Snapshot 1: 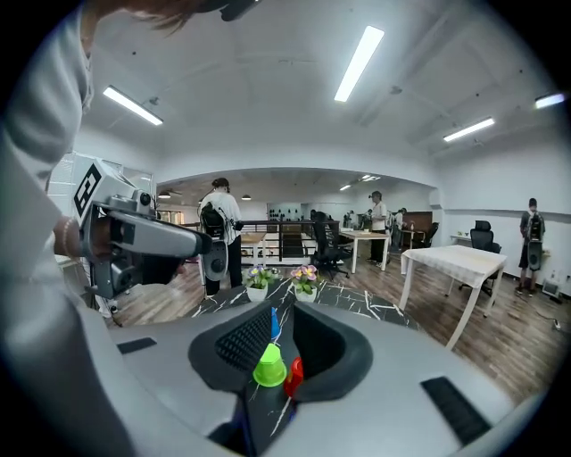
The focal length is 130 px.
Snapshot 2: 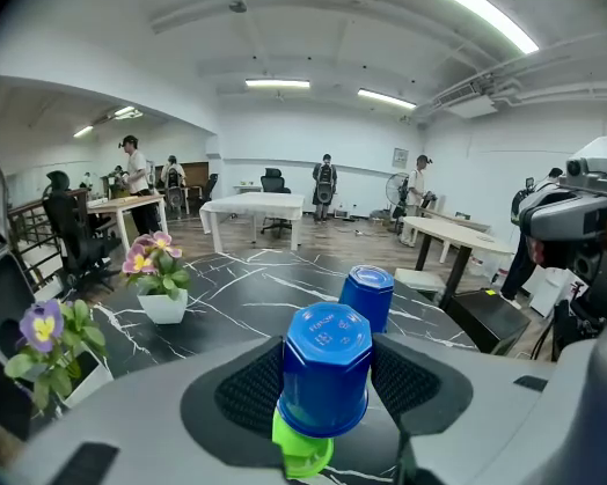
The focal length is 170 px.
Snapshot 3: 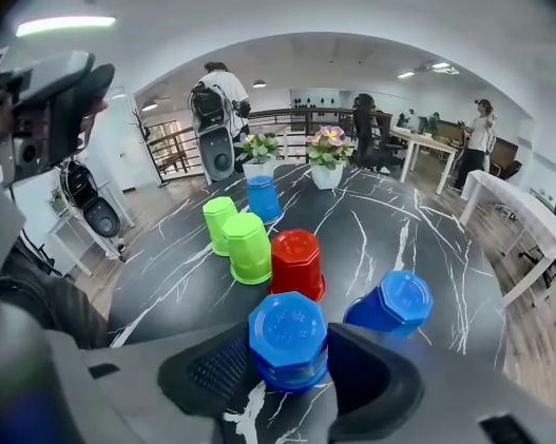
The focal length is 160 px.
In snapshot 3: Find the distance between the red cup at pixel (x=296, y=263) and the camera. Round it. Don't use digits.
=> fourteen centimetres
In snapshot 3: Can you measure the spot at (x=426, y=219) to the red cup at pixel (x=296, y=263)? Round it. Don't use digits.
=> thirty-five centimetres
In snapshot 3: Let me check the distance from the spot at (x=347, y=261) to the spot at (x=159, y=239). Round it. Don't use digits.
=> thirty-nine centimetres
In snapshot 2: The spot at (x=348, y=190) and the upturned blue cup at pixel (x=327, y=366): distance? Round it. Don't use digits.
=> four hundred ninety centimetres
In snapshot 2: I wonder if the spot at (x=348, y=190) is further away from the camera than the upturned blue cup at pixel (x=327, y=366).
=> yes
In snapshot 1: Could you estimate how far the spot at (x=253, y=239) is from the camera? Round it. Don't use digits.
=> two hundred centimetres
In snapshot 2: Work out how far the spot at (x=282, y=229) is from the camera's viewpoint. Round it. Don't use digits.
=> three hundred forty-one centimetres
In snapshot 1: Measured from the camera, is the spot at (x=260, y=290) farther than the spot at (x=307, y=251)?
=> no
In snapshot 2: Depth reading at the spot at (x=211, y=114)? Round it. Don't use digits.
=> three hundred forty-nine centimetres
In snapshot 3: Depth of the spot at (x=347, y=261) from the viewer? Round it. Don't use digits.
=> twenty-two centimetres
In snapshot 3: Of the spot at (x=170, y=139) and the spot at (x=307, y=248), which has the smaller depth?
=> the spot at (x=307, y=248)
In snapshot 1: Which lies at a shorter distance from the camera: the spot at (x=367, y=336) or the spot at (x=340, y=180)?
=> the spot at (x=367, y=336)
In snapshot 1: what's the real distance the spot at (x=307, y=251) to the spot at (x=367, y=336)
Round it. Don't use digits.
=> three hundred thirty centimetres
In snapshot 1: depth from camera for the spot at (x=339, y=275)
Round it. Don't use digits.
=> two hundred thirty-one centimetres
